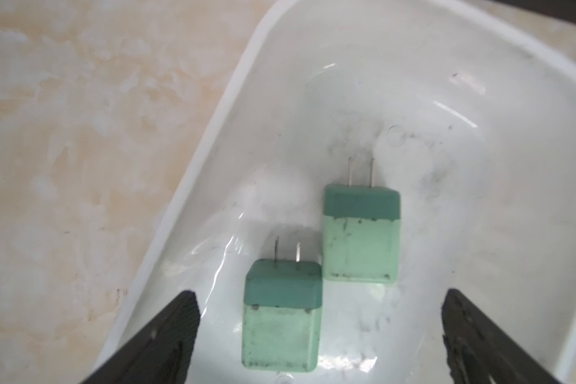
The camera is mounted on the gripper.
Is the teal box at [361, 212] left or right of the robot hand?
With respect to the fingers, the teal box at [361, 212] is located on the right.
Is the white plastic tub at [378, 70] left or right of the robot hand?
With respect to the fingers, the white plastic tub at [378, 70] is located on the right.
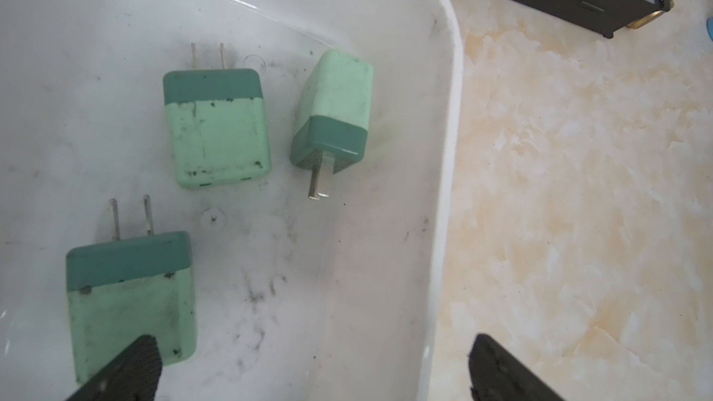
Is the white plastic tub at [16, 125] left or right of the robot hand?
With respect to the fingers, the white plastic tub at [16, 125] is located on the left.
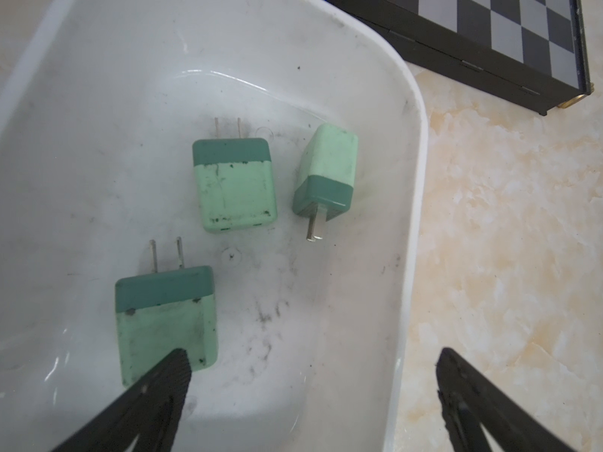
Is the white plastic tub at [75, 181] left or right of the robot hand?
With respect to the fingers, the white plastic tub at [75, 181] is located on the left.
